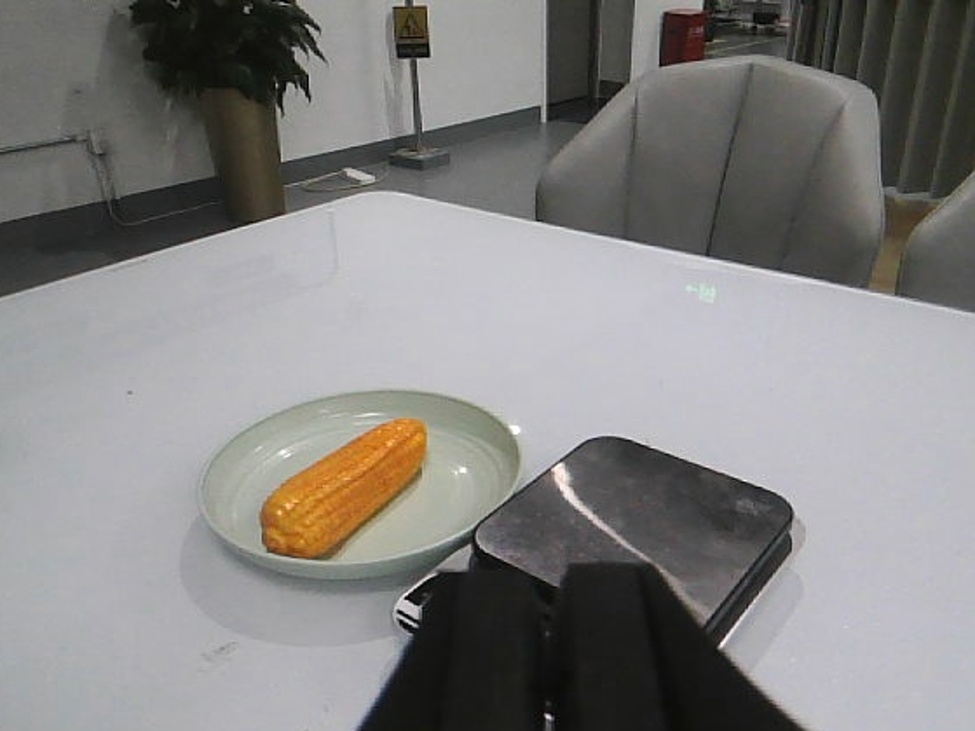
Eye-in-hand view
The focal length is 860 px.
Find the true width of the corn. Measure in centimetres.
4.4 cm
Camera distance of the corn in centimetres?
47.7 cm
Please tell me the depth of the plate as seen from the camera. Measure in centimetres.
57.3 cm
